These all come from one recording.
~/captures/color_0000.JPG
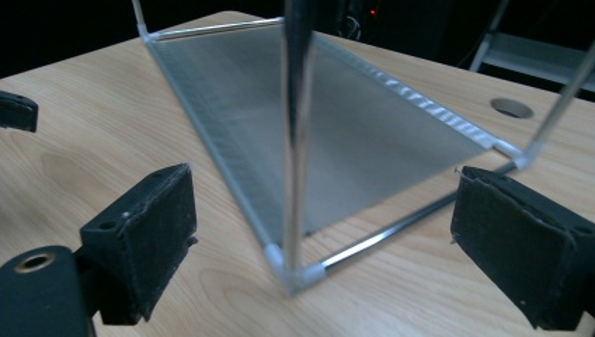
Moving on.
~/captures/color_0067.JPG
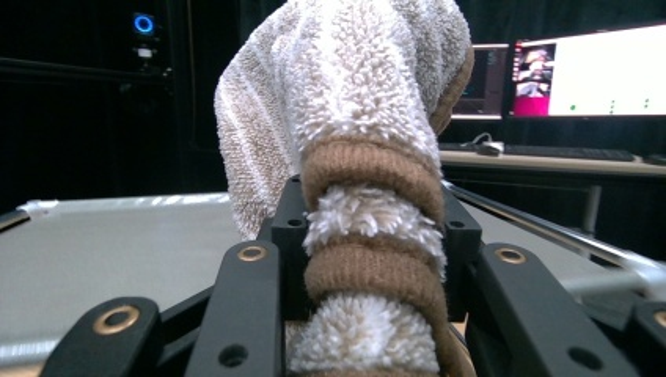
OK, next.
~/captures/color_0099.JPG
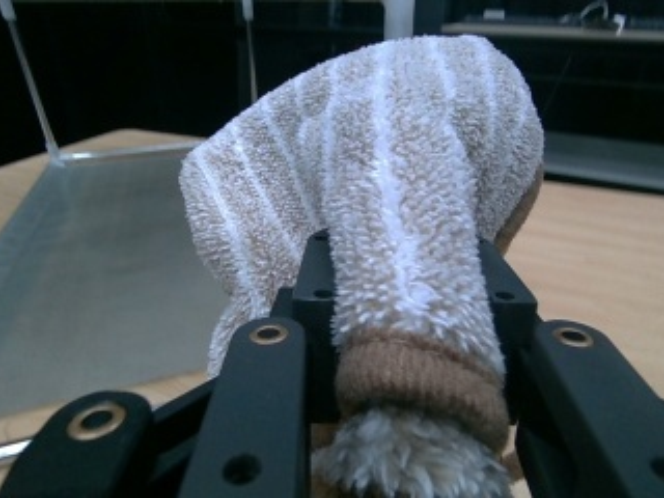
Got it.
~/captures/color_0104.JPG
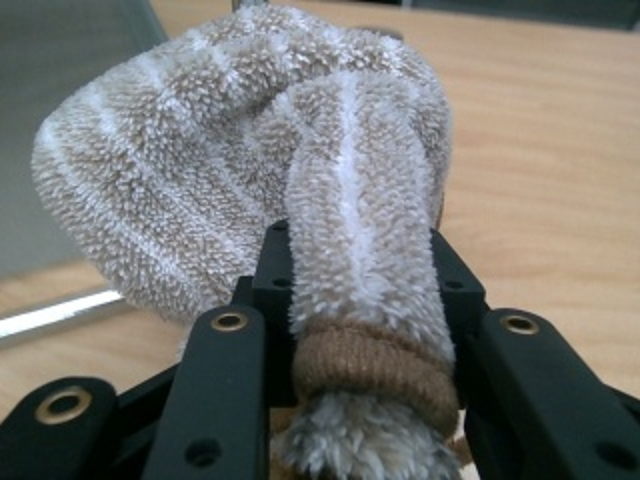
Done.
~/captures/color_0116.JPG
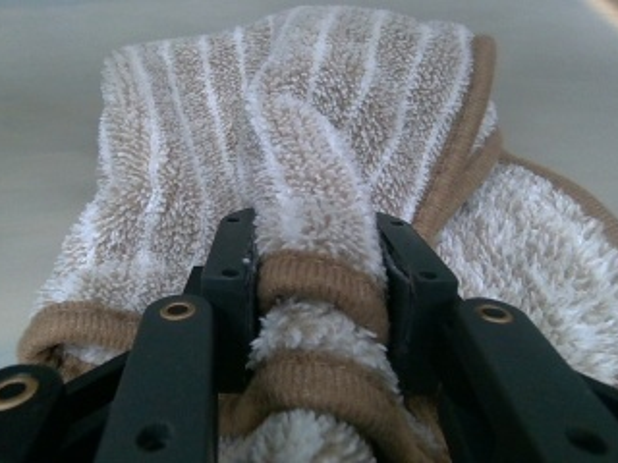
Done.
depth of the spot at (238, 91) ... 13.6 cm
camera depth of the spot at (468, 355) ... 6.5 cm
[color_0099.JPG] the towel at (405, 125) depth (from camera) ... 9.5 cm
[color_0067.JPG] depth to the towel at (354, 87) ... 8.2 cm
